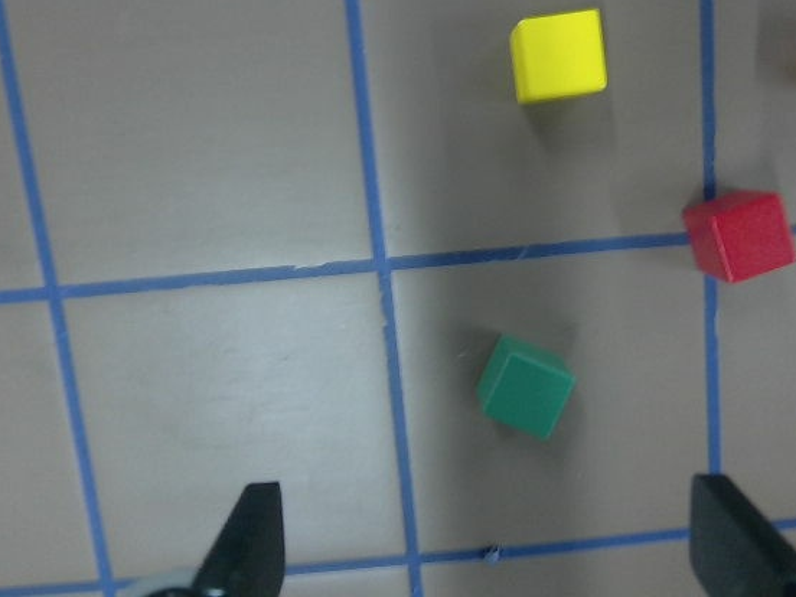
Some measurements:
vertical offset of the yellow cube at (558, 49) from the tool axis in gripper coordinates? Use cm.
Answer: 15.4 cm up
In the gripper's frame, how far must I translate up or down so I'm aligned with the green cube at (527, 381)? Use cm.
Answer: 6.1 cm down
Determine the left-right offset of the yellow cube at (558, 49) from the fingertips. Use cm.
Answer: 6.6 cm right
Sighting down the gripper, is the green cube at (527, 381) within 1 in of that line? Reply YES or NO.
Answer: NO
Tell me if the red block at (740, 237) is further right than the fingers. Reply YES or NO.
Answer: YES
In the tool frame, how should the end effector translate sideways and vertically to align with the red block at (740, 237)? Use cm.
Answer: 19.0 cm right; 3.6 cm up
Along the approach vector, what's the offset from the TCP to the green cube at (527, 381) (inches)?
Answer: 11.2 in
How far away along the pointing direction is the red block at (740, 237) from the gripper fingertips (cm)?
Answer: 28.7 cm
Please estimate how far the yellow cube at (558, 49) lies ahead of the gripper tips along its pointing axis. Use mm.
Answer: 276 mm
